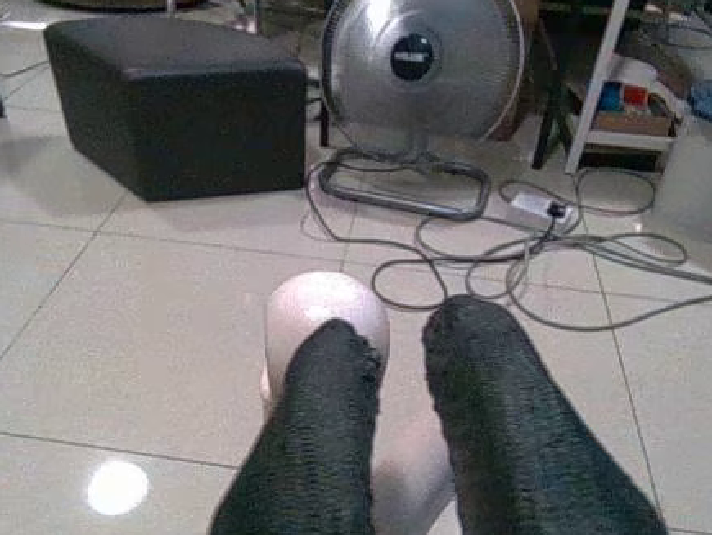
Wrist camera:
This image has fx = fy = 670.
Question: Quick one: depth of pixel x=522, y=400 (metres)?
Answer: approximately 0.071m

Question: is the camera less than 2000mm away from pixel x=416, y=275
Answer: yes

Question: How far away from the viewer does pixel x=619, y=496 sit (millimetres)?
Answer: approximately 62mm

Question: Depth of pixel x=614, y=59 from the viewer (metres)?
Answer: approximately 1.627m

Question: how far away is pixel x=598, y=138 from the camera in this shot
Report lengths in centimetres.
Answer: approximately 156.1cm

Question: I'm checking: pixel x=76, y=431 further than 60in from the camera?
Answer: no

